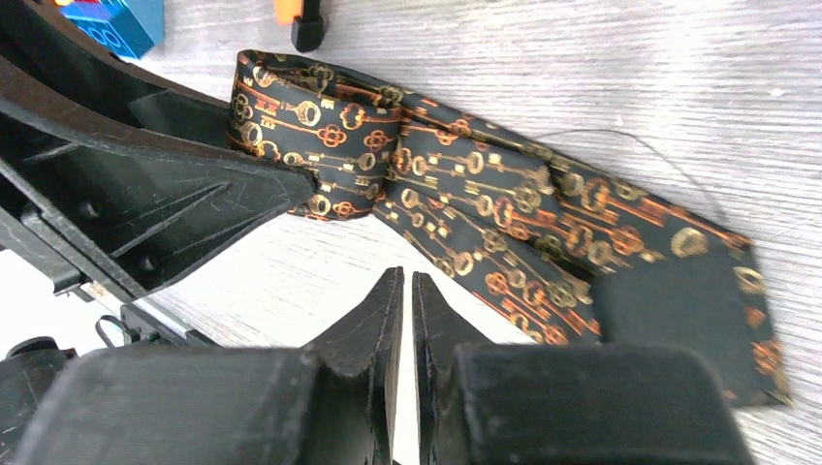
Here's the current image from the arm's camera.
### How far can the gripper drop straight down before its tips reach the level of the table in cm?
6.3 centimetres

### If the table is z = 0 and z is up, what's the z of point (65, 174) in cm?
13.1 centimetres

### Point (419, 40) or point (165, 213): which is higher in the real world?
point (165, 213)

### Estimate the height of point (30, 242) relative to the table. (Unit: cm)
14.0 centimetres

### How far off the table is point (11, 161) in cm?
14.5 centimetres

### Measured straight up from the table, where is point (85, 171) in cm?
12.6 centimetres

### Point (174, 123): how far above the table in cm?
7.8 centimetres

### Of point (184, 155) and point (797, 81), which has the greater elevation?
point (184, 155)

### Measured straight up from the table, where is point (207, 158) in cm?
9.3 centimetres

